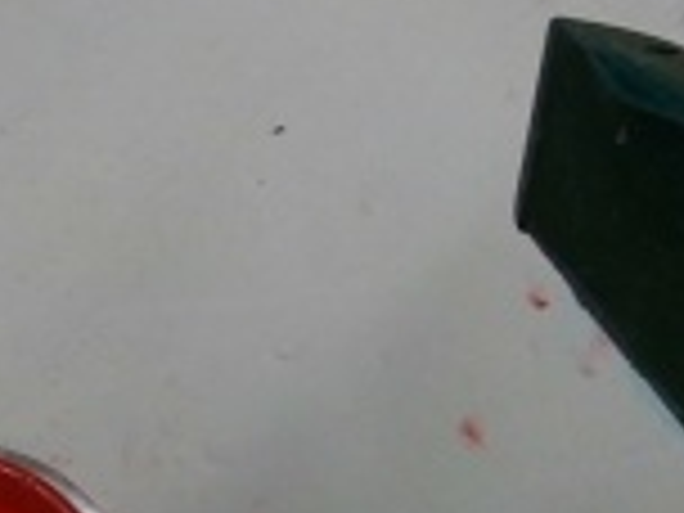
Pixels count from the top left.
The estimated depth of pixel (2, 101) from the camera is 23.7 centimeters.
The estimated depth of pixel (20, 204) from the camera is 21.8 centimeters.
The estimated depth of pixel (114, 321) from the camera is 19.9 centimeters.
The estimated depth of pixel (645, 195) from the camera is 9.8 centimeters.
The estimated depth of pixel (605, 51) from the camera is 10.4 centimeters.
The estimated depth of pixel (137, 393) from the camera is 19.0 centimeters.
